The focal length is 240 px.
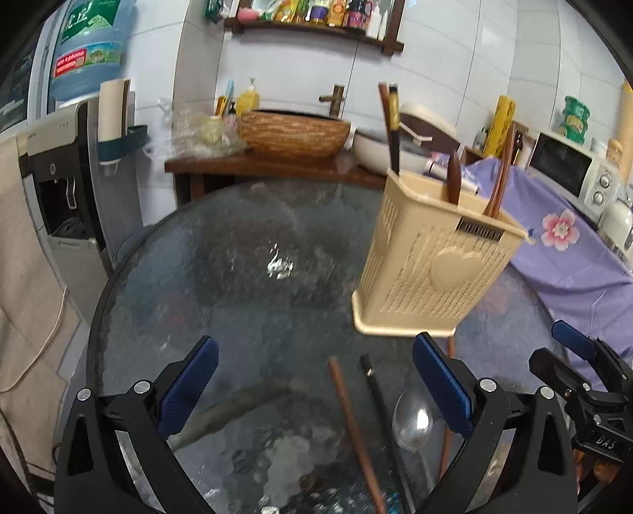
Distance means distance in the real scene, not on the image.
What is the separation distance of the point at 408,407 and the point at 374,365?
5.6 cm

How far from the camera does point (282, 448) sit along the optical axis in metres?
0.147

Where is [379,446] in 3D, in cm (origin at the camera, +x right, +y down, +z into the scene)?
(5.2, 15.0, 15.6)

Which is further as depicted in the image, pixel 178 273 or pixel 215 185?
pixel 215 185

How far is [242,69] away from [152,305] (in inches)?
42.08

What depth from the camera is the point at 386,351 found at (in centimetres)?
23.6

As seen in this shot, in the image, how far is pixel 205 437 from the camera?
140 mm

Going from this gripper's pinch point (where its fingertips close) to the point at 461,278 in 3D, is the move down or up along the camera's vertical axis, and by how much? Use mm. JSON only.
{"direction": "up", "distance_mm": 23}

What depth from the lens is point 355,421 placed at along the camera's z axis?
0.174 meters

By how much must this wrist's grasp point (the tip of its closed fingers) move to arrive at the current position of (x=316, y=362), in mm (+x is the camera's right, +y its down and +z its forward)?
(0, 56, 86)

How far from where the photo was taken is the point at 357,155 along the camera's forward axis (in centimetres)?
74.8

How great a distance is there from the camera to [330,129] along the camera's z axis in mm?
645

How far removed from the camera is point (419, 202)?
154 mm

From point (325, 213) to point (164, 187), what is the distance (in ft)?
2.070

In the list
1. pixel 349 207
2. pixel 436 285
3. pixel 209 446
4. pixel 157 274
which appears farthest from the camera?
pixel 349 207

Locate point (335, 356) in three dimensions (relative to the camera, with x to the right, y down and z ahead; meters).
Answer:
(0.019, 0.088, 0.225)

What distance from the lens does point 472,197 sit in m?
0.215

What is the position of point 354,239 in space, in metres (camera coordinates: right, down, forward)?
(0.064, -0.046, 0.403)

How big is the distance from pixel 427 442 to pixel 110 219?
0.903m

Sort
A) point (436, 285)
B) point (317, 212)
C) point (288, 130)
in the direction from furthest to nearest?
point (288, 130) > point (317, 212) > point (436, 285)

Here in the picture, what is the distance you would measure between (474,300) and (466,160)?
121.0 cm

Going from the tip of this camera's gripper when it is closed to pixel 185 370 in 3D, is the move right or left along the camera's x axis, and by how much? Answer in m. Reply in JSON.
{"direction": "left", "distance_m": 0.048}

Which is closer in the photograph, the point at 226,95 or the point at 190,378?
the point at 190,378

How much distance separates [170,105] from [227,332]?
0.740 metres

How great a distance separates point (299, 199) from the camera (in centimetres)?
49.0

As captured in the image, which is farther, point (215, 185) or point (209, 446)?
point (215, 185)

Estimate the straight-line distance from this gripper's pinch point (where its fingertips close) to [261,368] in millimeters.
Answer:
104
